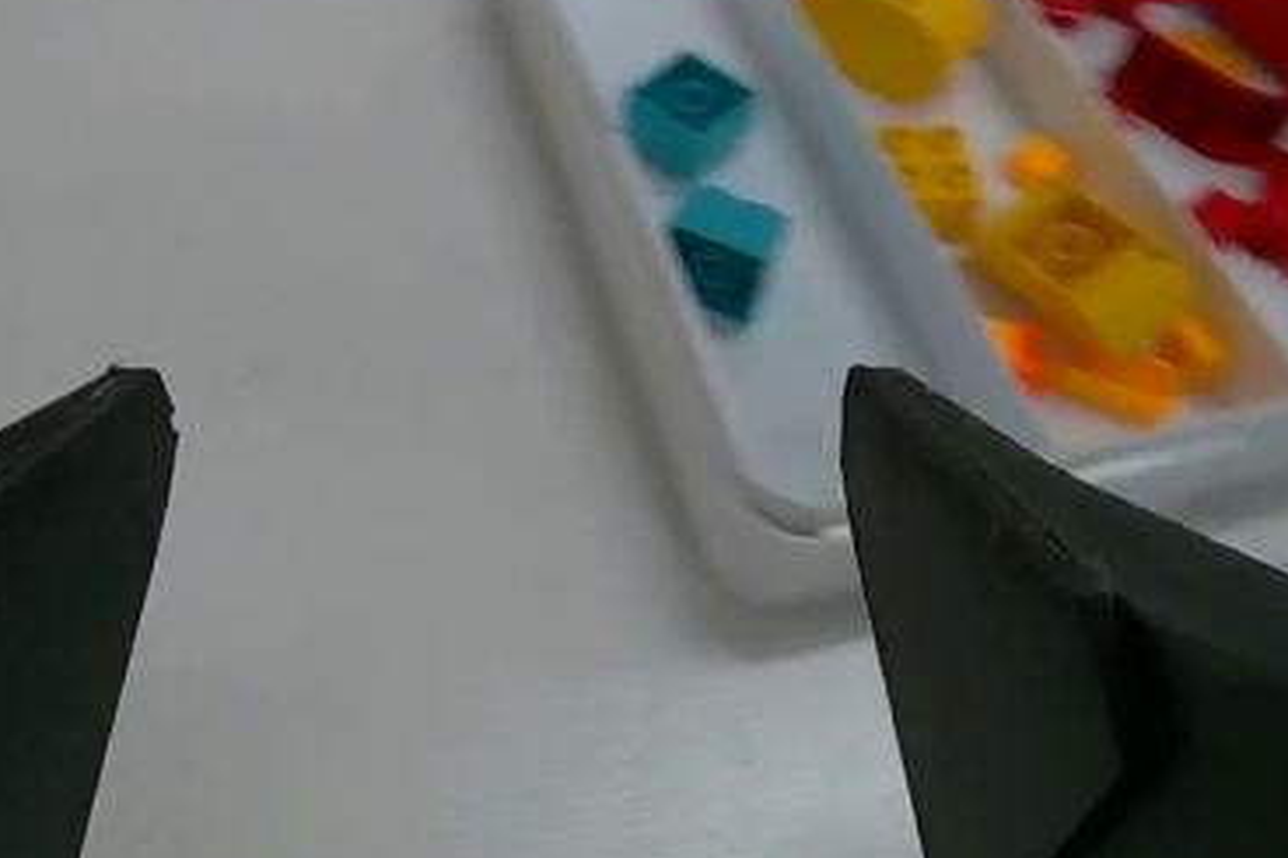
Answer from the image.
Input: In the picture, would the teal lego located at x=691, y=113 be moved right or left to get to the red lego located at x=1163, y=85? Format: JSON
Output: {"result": "right"}
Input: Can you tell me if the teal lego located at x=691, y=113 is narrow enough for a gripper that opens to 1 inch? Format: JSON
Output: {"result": false}
